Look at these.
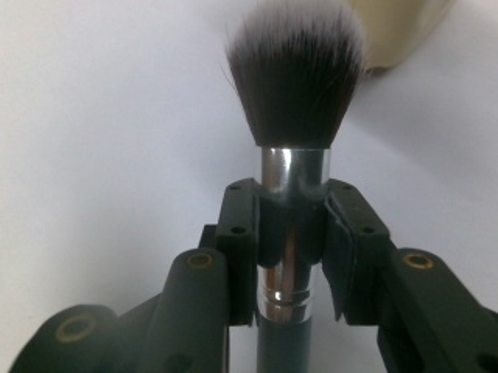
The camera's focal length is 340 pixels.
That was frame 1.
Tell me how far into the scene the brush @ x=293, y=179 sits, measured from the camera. Around 7.9 cm.
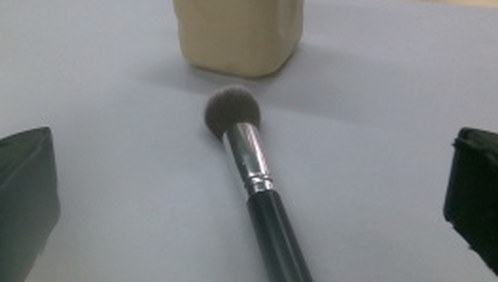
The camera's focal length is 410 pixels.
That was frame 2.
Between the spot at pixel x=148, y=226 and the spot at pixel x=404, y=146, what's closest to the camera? The spot at pixel x=148, y=226.
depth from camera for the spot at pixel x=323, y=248 Around 19.1 cm.
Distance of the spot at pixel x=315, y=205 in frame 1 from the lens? Around 8.4 cm.
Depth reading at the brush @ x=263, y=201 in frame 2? Around 19.3 cm.
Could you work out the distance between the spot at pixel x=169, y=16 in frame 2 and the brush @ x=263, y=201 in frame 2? Around 27.5 cm.
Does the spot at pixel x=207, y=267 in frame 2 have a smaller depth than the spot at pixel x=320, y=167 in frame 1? No.
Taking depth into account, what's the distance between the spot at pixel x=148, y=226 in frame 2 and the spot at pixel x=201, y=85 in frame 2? Around 12.8 cm.
